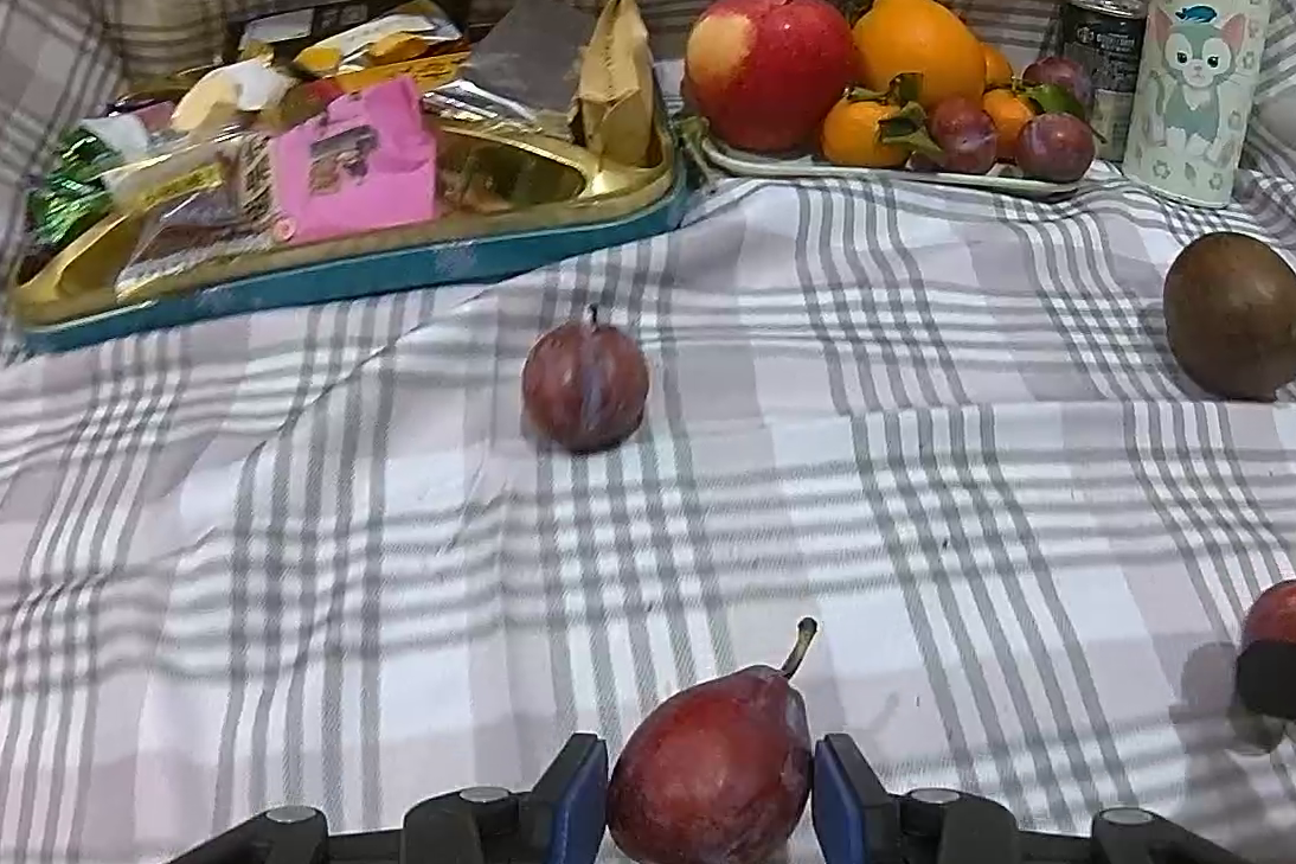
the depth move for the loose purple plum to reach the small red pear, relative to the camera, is closer
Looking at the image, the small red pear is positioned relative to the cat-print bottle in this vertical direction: down.
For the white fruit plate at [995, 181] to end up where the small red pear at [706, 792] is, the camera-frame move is 12.8 centimetres to the left, 20.5 centimetres down and 22.8 centimetres back.
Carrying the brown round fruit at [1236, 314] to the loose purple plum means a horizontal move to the left in the frame.
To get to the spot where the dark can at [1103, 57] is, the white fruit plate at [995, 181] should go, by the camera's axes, 8.3 centimetres to the right, 10.0 centimetres up and 2.9 centimetres forward.
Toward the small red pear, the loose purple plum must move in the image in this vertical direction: down.
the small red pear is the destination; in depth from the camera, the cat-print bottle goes closer
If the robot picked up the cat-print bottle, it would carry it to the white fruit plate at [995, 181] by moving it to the left in the frame.
